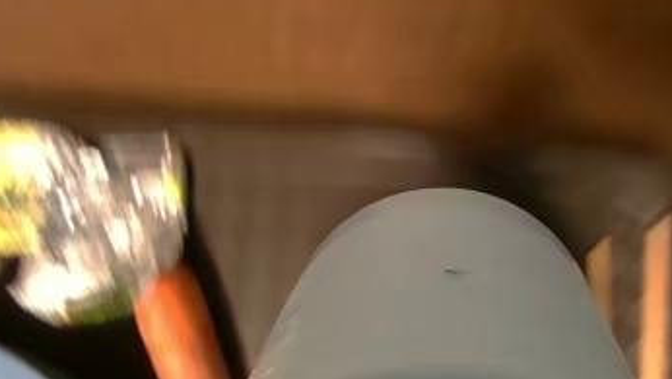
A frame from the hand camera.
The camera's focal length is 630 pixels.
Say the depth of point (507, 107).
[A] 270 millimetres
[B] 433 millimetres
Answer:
A
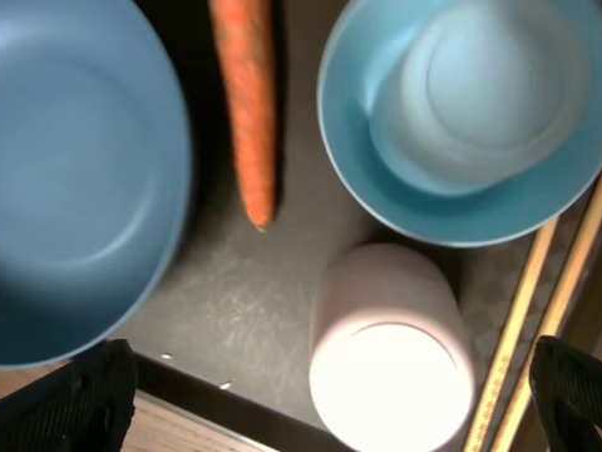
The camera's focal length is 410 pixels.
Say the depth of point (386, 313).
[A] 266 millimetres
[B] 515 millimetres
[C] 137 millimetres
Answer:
C
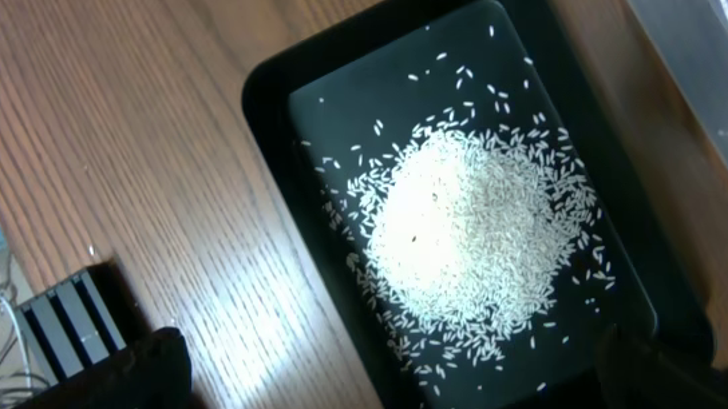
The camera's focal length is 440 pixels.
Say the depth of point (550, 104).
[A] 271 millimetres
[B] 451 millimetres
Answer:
A
